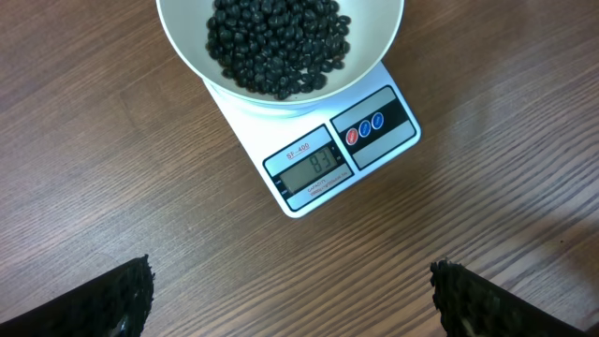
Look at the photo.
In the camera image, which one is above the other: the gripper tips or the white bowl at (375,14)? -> The white bowl at (375,14).
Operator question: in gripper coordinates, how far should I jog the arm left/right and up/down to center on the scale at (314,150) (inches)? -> Right: 0.5 inches; down: 1.4 inches.
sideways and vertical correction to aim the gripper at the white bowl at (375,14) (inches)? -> Right: 2.3 inches; up: 3.0 inches.
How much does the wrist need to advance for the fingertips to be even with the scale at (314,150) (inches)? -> Around 7.4 inches.
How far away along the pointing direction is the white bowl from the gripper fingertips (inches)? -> Around 7.7 inches.
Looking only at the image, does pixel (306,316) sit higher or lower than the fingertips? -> Lower.
